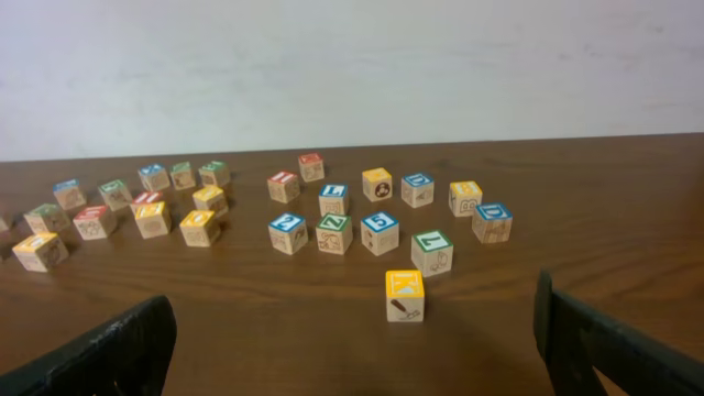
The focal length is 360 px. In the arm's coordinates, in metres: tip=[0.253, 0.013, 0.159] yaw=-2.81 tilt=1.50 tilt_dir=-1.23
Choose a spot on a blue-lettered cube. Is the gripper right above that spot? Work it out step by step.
Blue-lettered cube: at (492, 221)
Spot straight below the gripper: below the image
Error right in the image ≈ 0.134 m
Error up in the image ≈ 0.242 m
Image right, in the arm's axes = (cos(yaw), sin(yaw)) = (cos(-2.81), sin(-2.81)) = (-0.946, -0.326)
Image up, in the arm's axes = (-sin(yaw), cos(yaw)) = (0.326, -0.946)
Move = error right × image right + error up × image up = 0.134 × (-0.946, -0.326) + 0.242 × (0.326, -0.946) = (-0.048, -0.273) m
New position = tip + move = (0.253, 0.013) + (-0.048, -0.273) = (0.205, -0.260) m
Distance to move = √((-0.048)² + (-0.273)²) = 0.277 m
Lined up (within 0.02 m)? 0.277 ≥ 0.02, so no
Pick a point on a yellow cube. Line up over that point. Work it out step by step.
Yellow cube: at (40, 251)
Spot straight below the gripper: below the image
Error right in the image ≈ -0.343 m
Error up in the image ≈ 0.235 m
Image right, in the arm's axes = (cos(yaw), sin(yaw)) = (cos(-2.81), sin(-2.81)) = (-0.946, -0.326)
Image up, in the arm's axes = (-sin(yaw), cos(yaw)) = (0.326, -0.946)
Move = error right × image right + error up × image up = -0.343 × (-0.946, -0.326) + 0.235 × (0.326, -0.946) = (0.401, -0.110) m
New position = tip + move = (0.253, 0.013) + (0.401, -0.110) = (0.654, -0.097) m
Distance to move = √(0.401² + (-0.110)²) = 0.416 m
Lined up before the move (within 0.02 m)? 0.416 ≥ 0.02, so no
